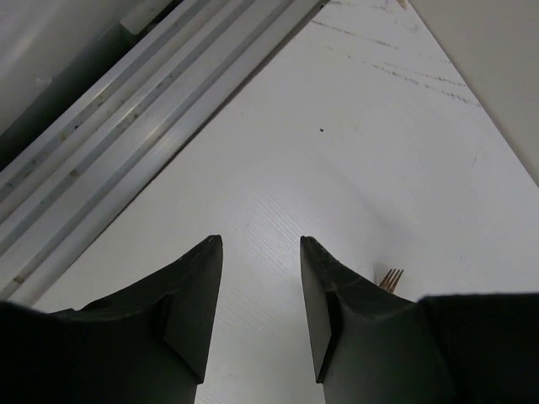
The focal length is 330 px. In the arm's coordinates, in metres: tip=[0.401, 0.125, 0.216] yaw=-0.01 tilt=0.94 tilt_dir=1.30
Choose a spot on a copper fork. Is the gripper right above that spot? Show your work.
Copper fork: at (392, 278)
Spot straight below the gripper: (199, 224)
Error right in the picture ~ 0.245 m
Error up in the picture ~ -0.076 m
Picture right, in the arm's axes = (cos(yaw), sin(yaw)) = (cos(-0.01), sin(-0.01)) = (1.000, -0.010)
Picture up, in the arm's axes = (-sin(yaw), cos(yaw)) = (0.010, 1.000)
Move = error right * picture right + error up * picture up = 0.245 * (1.000, -0.010) + (-0.076) * (0.010, 1.000) = (0.244, -0.078) m
Goal = tip + move = (0.401, 0.125) + (0.244, -0.078) = (0.645, 0.047) m
Distance to move = sqrt(0.244**2 + (-0.078)**2) = 0.256 m
Lined up (within 0.02 m)? 0.256 >= 0.02, so no
